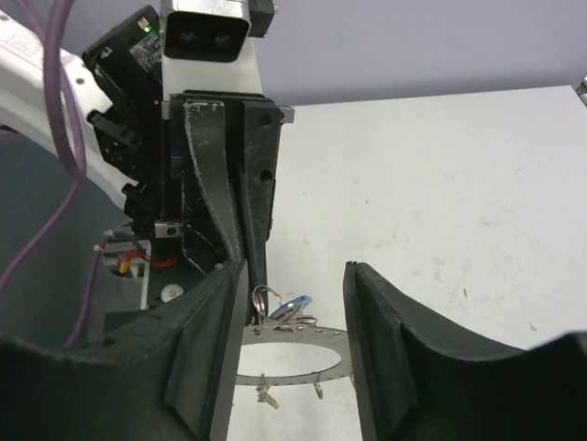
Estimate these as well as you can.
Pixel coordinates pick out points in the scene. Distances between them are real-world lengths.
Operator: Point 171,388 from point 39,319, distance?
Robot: About 557 millimetres.
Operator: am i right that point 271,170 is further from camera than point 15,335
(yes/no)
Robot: No.
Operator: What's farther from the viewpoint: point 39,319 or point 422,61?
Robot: Point 422,61.
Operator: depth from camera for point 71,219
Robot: About 606 millimetres.
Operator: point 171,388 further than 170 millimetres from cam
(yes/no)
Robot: No.
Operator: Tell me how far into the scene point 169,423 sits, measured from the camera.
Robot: About 70 millimetres.
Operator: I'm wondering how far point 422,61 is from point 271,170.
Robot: About 592 millimetres.
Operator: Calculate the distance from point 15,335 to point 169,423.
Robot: About 564 millimetres.
